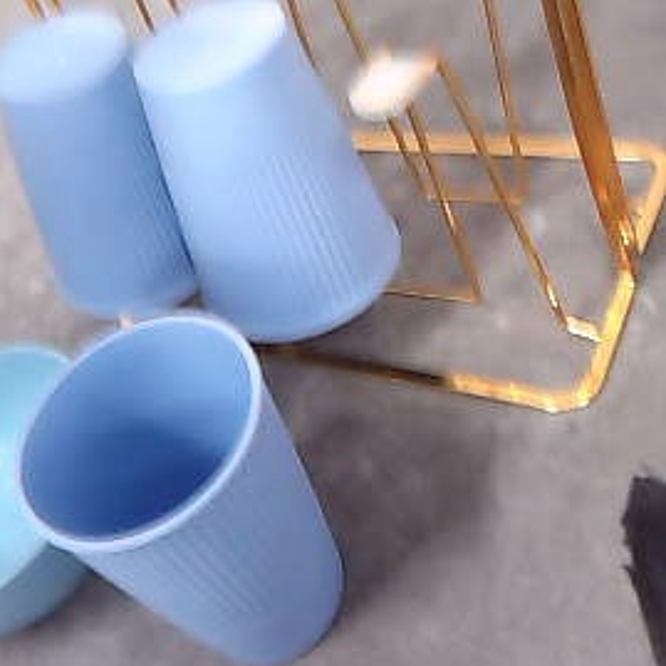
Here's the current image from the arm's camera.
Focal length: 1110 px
> If you stood where the camera is, facing the same way, which way, right or left, would you turn your head to look straight at the cup?
left
> On which side should I place a label so it stays clear of the cup, right or left?
right
